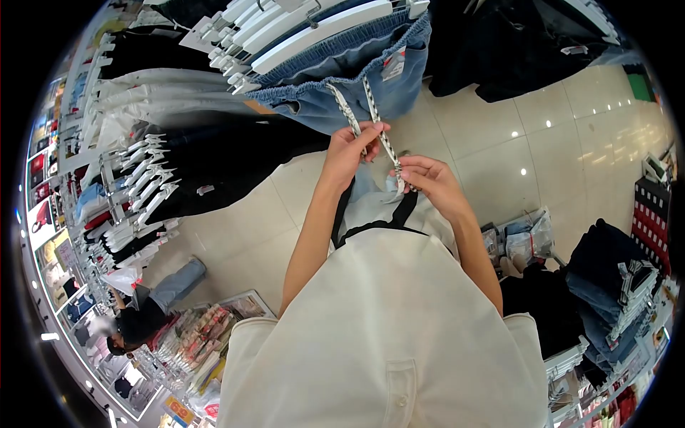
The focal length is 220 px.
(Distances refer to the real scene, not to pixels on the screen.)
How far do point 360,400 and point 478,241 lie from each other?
0.33 m

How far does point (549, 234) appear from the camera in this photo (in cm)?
106.5

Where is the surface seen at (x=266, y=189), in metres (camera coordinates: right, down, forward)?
(-0.665, -0.303, 1.577)

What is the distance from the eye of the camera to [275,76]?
259 millimetres

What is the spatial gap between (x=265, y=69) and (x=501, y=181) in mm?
1473

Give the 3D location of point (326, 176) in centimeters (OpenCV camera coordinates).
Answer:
(-4.3, -8.2, 33.7)

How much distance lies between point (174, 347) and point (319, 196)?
2005 mm

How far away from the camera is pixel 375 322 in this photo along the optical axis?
22.2 centimetres

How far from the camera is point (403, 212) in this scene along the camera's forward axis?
1.335 feet

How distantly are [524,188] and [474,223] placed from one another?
1341 mm

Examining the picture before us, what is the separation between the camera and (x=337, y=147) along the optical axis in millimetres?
330

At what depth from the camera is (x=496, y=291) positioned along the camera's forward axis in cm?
35.7

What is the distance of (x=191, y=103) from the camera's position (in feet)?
1.28

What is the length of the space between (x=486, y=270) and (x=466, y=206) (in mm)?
132

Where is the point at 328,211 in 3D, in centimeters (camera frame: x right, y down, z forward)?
(-4.2, -2.8, 36.8)

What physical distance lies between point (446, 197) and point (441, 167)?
53 millimetres

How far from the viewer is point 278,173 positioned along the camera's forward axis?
1.50 meters

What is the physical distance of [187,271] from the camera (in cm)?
187.4
